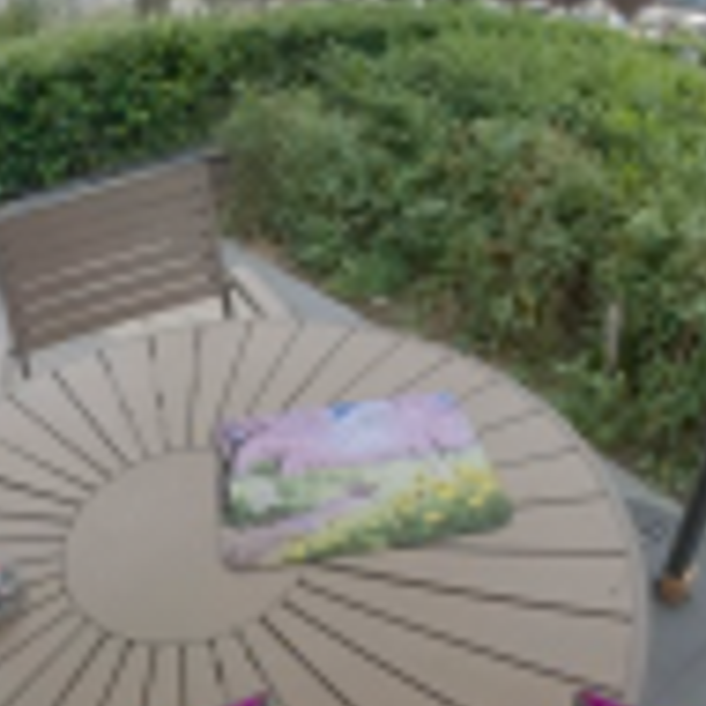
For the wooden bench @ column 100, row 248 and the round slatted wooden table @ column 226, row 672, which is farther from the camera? wooden bench
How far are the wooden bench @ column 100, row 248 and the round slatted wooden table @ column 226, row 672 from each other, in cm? 106.8
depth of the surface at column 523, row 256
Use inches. 81.7
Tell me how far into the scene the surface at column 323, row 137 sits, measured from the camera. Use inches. 105.2
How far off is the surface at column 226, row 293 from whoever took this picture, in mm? 1420
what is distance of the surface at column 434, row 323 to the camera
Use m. 2.396
